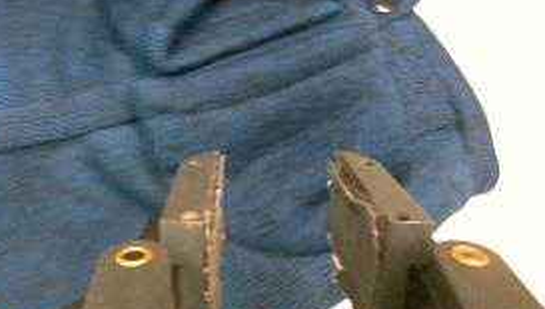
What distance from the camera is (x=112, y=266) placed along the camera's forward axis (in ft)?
0.218

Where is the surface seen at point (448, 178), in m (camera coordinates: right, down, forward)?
(0.062, 0.009, 0.159)

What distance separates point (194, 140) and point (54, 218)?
2.28 inches

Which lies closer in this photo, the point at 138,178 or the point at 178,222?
the point at 178,222

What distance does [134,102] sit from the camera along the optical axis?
0.161 metres

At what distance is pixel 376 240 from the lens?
7.4 cm

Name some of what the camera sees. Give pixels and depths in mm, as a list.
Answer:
- garment [16, 50]: 163 mm

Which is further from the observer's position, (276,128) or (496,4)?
(496,4)

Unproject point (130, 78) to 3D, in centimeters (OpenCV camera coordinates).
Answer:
(-5.5, -2.9, 16.4)

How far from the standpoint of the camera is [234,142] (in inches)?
6.29

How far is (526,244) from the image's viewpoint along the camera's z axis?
0.198 meters

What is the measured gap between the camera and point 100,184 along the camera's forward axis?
15.6 centimetres

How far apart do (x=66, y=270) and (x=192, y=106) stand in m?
0.074

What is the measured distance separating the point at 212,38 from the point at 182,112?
0.032 m

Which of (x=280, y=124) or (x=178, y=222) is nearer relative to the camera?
(x=178, y=222)

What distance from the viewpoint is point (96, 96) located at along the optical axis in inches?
6.33

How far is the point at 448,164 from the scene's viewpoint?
162mm

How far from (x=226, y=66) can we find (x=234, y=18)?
0.068 ft
